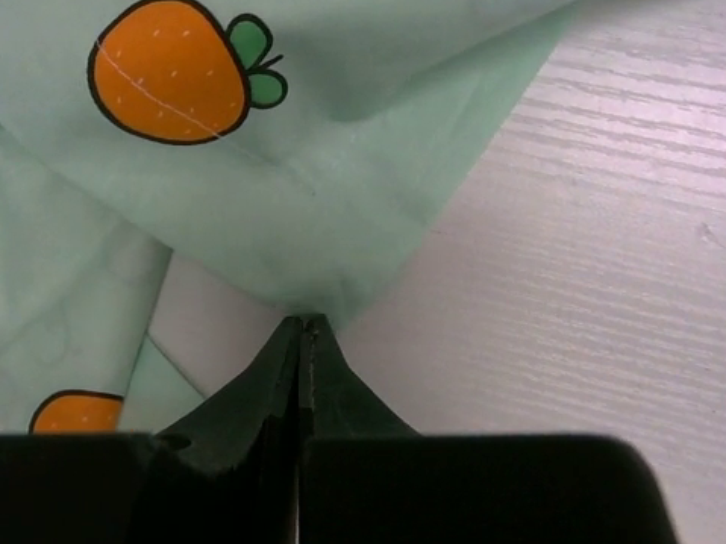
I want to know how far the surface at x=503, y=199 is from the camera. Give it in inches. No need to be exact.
~5 in.
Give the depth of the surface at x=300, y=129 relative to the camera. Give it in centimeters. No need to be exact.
~13 cm.
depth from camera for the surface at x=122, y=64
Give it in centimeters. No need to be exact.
~12 cm.
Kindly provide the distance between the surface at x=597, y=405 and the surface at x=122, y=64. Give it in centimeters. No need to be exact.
~13 cm.
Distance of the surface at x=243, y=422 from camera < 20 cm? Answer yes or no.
Yes.
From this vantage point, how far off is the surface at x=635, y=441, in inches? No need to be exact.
~6 in.
